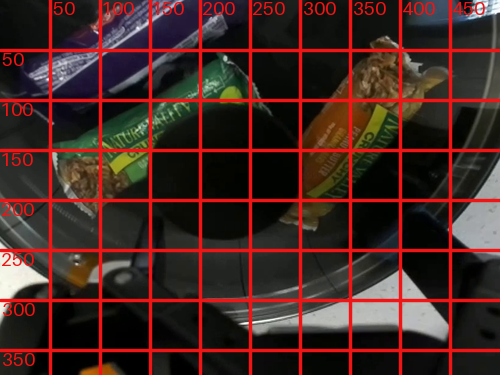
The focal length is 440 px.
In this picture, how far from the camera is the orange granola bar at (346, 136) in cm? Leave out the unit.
25.7
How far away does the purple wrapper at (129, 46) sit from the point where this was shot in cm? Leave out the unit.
21.3
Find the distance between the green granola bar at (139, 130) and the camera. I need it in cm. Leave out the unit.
24.3
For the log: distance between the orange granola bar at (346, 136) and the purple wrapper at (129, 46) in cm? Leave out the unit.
12.9
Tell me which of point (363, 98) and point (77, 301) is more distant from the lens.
point (363, 98)
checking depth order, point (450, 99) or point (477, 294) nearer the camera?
point (477, 294)
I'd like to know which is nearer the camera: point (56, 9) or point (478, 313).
point (478, 313)
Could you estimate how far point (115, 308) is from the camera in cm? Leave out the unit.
10.5
